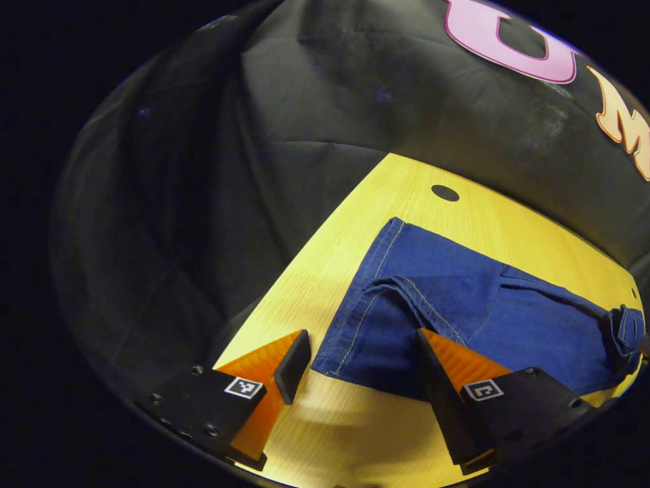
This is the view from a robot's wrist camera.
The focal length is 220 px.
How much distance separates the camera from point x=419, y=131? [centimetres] 34.9 cm
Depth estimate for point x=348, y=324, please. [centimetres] 15.2 cm
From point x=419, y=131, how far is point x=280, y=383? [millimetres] 473 mm
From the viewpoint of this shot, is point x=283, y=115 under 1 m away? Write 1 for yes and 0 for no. 1
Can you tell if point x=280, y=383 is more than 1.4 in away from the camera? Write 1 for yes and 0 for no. 1
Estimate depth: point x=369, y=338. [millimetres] 143 mm
